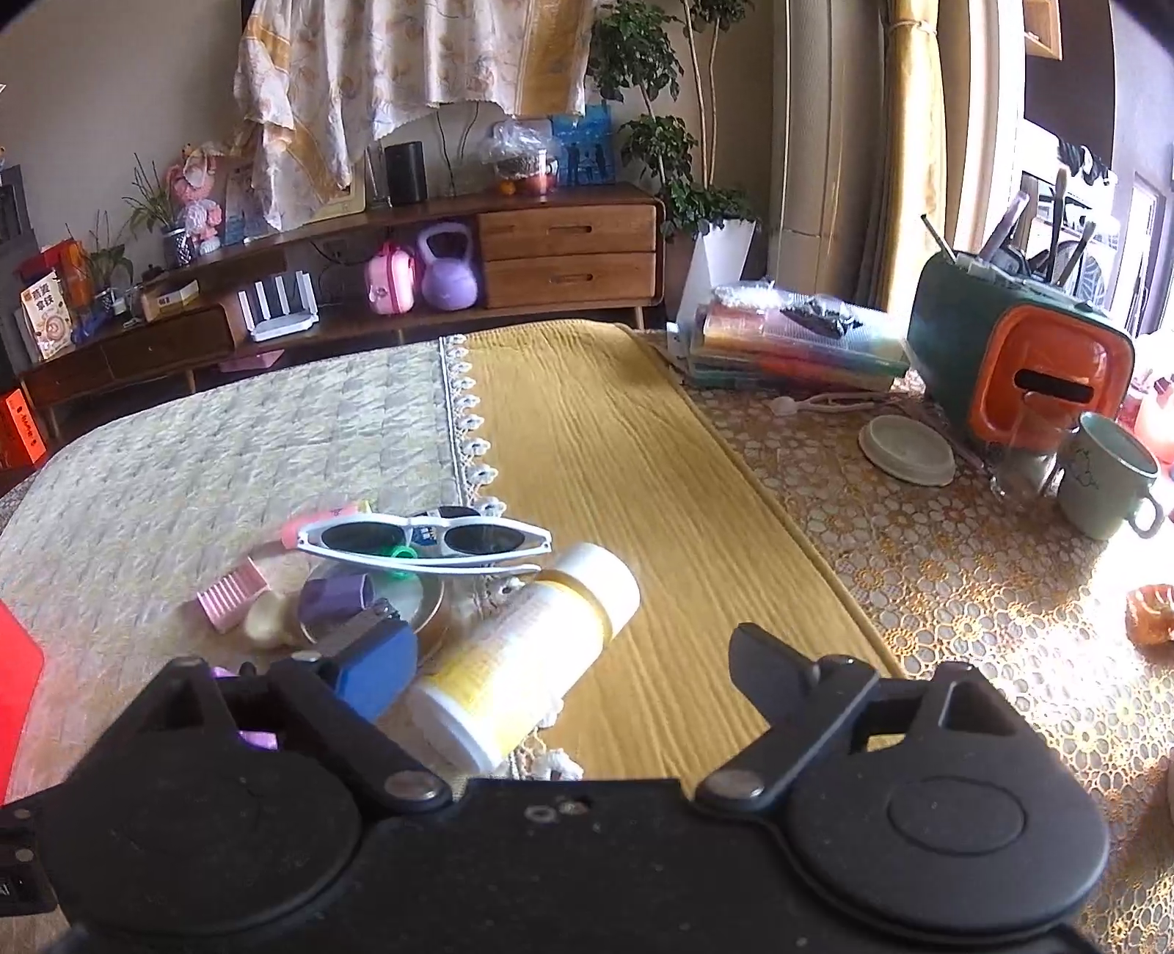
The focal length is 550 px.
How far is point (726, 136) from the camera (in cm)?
135.9
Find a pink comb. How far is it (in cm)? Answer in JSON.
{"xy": [226, 601], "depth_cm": 26.6}
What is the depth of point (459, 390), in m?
0.449
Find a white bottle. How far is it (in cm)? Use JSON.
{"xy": [491, 684], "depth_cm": 18.5}
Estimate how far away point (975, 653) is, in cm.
22.7
